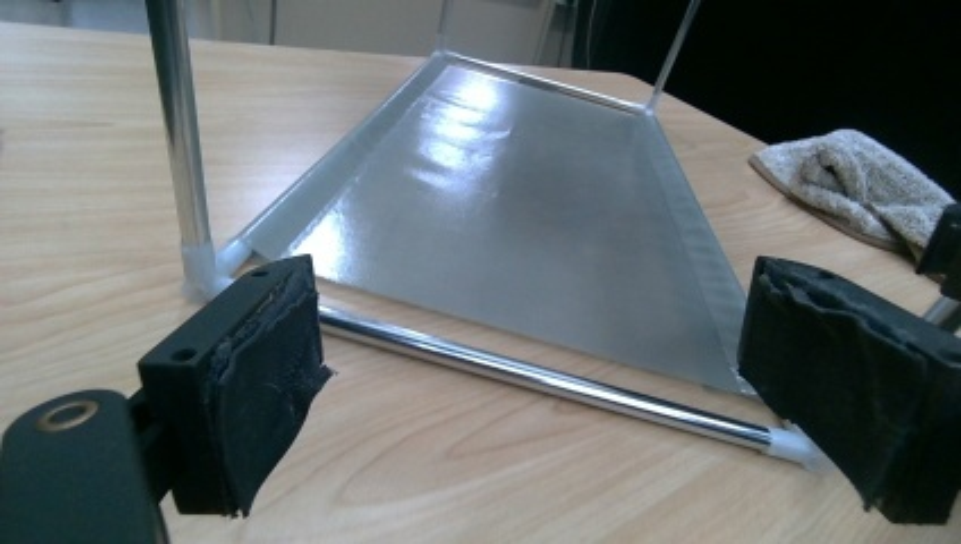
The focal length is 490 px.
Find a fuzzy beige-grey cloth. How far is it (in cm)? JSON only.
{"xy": [862, 187], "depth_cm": 42.4}
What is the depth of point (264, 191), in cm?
27.7
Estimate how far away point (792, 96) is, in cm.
106.9
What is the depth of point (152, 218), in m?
0.238
